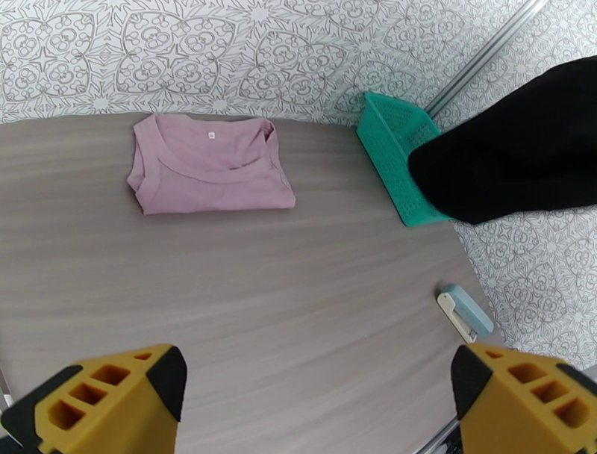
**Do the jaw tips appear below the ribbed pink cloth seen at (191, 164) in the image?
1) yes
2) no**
1

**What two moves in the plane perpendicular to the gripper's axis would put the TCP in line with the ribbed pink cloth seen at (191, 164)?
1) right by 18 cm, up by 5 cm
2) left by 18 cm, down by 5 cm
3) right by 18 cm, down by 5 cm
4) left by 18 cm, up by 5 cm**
2

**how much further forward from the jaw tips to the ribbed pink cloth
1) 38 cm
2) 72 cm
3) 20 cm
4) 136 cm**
1

